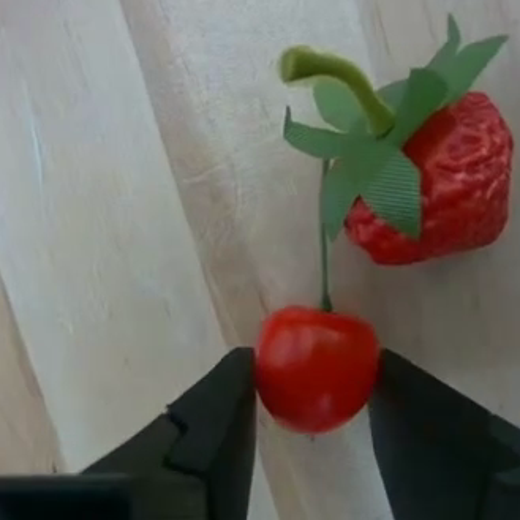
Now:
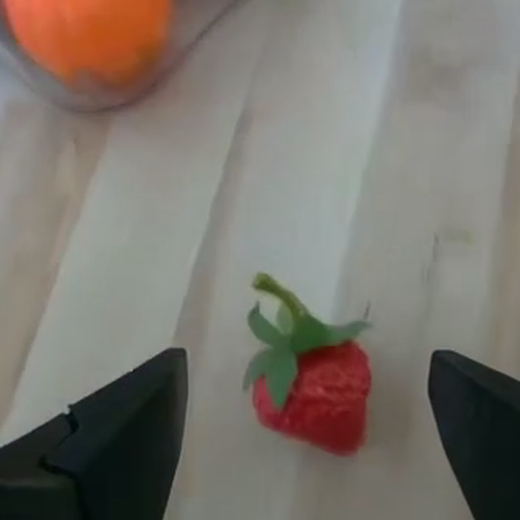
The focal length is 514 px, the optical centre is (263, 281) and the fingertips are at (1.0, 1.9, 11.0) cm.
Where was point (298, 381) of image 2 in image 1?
[425, 180]
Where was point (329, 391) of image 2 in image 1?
[473, 169]
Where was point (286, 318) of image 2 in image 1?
[349, 106]
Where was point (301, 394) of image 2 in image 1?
[435, 196]
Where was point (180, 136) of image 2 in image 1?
out of view
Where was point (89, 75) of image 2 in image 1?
out of view
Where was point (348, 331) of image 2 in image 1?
[468, 67]
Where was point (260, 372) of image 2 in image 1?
[348, 199]
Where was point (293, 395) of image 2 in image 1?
[426, 204]
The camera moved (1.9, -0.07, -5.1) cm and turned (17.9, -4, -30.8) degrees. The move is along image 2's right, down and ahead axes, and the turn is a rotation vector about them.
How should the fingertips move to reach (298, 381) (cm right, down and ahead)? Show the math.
In image 1: (425, 180)
Lens distortion: small
With the camera's turn undone = (425, 180) rotated by (-17.9, 4, 30.8) degrees = (454, 445)
Disparity in x = 454 - 298 = 156 px
Pixels from centre = 454 - 263 = 191 px
Depth = (focal length * move right - pixels from centre * move ahead) / disparity = (514 * 1.9 - 191 * (-5.1)) / 156 = (976.6 - (-974.1)) / 156 = 1950.7 / 156 = 12.5 cm
Right of the camera = (x - centre x) * depth / focal length = (298 - 263) * 12.5 / 514 = 0.9 cm
Down from the camera = (y - centre y) * depth / focal length = (381 - 281) * 12.5 / 514 = 2.4 cm
Offset = (right, down, depth) - fingertips = (0.9, 2.4, 12.5) - (1.0, 1.9, 11.0) = (-0.1, 0.5, 1.5) cm
Between the fingers? maybe
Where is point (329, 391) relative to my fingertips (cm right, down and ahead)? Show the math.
In image 1: (473, 169)
Lens distortion: small
With the camera's turn undone = (473, 169) rotated by (-17.9, 4, 30.8) degrees = (505, 462)
Disparity in x = 505 - 329 = 176 px
Pixels from centre = 505 - 263 = 242 px
Depth = (focal length * move right - pixels from centre * move ahead) / disparity = (514 * 1.9 - 242 * (-5.1)) / 176 = (976.6 - (-1234.2)) / 176 = 2210.8 / 176 = 12.6 cm
Right of the camera = (x - centre x) * depth / focal length = (329 - 263) * 12.6 / 514 = 1.6 cm
Down from the camera = (y - centre y) * depth / focal length = (391 - 281) * 12.6 / 514 = 2.7 cm
Offset = (right, down, depth) - fingertips = (1.6, 2.7, 12.6) - (1.0, 1.9, 11.0) = (0.6, 0.8, 1.6) cm
Between the fingers? maybe
